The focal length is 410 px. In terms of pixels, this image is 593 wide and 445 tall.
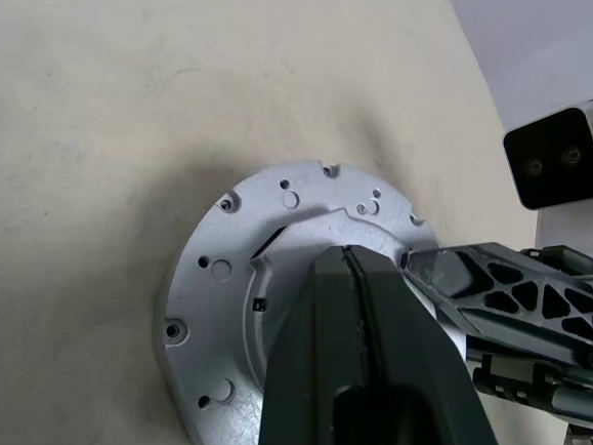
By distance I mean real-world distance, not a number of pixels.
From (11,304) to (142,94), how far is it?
79mm

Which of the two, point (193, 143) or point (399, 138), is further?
point (399, 138)

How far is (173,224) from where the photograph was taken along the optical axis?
13.3cm

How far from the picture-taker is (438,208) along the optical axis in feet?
0.91

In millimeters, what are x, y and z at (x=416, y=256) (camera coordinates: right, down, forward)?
(37, 11, 125)

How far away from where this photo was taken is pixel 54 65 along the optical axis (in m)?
0.12

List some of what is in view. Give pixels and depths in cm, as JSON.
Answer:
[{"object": "lid", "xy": [280, 216], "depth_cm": 11.7}]

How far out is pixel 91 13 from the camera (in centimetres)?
13.7

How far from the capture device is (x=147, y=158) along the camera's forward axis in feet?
0.44

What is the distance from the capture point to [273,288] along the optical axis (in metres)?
0.10

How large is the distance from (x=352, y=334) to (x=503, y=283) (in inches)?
2.76

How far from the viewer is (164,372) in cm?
10.4

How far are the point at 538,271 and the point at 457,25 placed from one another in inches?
19.94

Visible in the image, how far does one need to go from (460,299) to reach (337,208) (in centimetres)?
4.4

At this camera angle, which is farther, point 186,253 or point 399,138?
point 399,138

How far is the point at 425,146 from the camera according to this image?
0.30m

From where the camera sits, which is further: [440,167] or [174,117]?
[440,167]

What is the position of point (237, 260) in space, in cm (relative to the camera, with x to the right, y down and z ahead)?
(-1.6, 1.0, 10.8)
